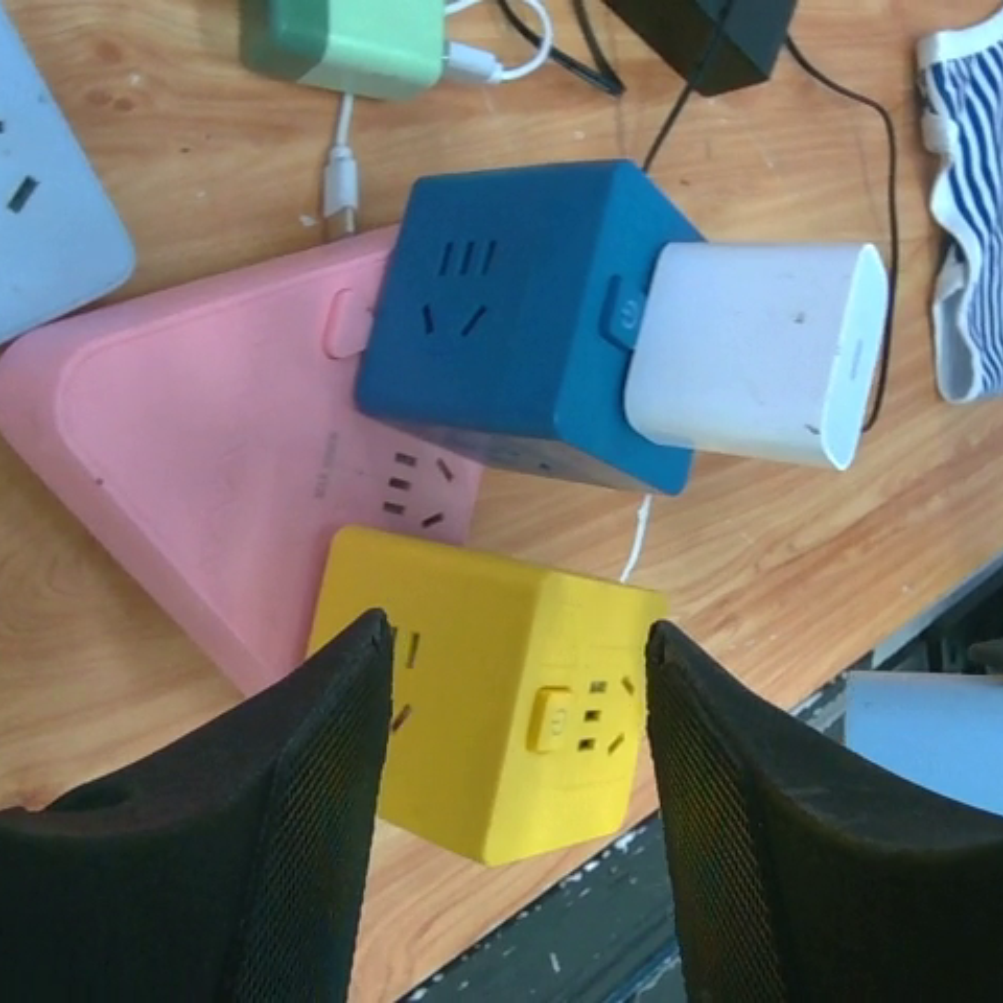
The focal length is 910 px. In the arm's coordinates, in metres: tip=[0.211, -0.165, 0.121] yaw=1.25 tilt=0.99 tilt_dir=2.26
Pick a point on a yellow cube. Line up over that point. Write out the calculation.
Yellow cube: at (519, 636)
Going straight down, the gripper lands at: (340, 573)
Error right in the picture ≈ 0.016 m
Error up in the picture ≈ -0.008 m
Picture right, in the arm's axes = (cos(yaw), sin(yaw)) = (cos(1.25), sin(1.25)) = (0.315, 0.949)
Picture up, in the arm's axes = (-sin(yaw), cos(yaw)) = (-0.949, 0.315)
Move = error right × picture right + error up × picture up = 0.016 × (0.315, 0.949) + (-0.008) × (-0.949, 0.315) = (0.013, 0.013) m
Goal = tip + move = (0.211, -0.165) + (0.013, 0.013) = (0.224, -0.152) m
Distance to move = √(0.013² + 0.013²) = 0.018 m
Lined up already (within 0.02 m)? 0.018 < 0.02, so yes
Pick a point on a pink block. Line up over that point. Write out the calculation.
Pink block: at (174, 398)
Going straight down, the gripper lands at: (340, 573)
Error right in the picture ≈ -0.034 m
Error up in the picture ≈ 0.037 m
Picture right, in the arm's axes = (cos(yaw), sin(yaw)) = (cos(1.25), sin(1.25)) = (0.315, 0.949)
Picture up, in the arm's axes = (-sin(yaw), cos(yaw)) = (-0.949, 0.315)
Move = error right × picture right + error up × picture up = -0.034 × (0.315, 0.949) + 0.037 × (-0.949, 0.315) = (-0.046, -0.021) m
Goal = tip + move = (0.211, -0.165) + (-0.046, -0.021) = (0.165, -0.186) m
Distance to move = √((-0.046)² + (-0.021)²) = 0.051 m
Lined up already (within 0.02 m)? 0.051 ≥ 0.02, so no
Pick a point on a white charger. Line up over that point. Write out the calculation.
White charger: at (753, 366)
Going straight down, the gripper lands at: (340, 573)
Error right in the picture ≈ 0.053 m
Error up in the picture ≈ 0.045 m
Picture right, in the arm's axes = (cos(yaw), sin(yaw)) = (cos(1.25), sin(1.25)) = (0.315, 0.949)
Picture up, in the arm's axes = (-sin(yaw), cos(yaw)) = (-0.949, 0.315)
Move = error right × picture right + error up × picture up = 0.053 × (0.315, 0.949) + 0.045 × (-0.949, 0.315) = (-0.026, 0.064) m
Goal = tip + move = (0.211, -0.165) + (-0.026, 0.064) = (0.185, -0.101) m
Distance to move = √((-0.026)² + 0.064²) = 0.069 m
Lined up already (within 0.02 m)? 0.069 ≥ 0.02, so no
